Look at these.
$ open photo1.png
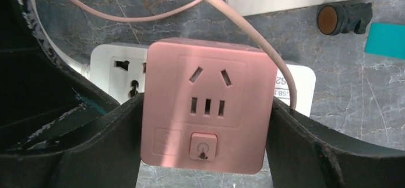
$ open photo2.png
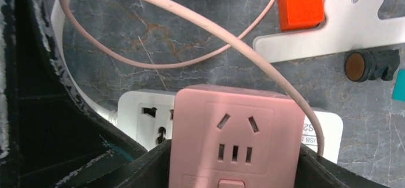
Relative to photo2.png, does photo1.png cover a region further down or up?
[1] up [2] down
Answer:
2
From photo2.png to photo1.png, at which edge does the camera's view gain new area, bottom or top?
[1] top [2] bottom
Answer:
2
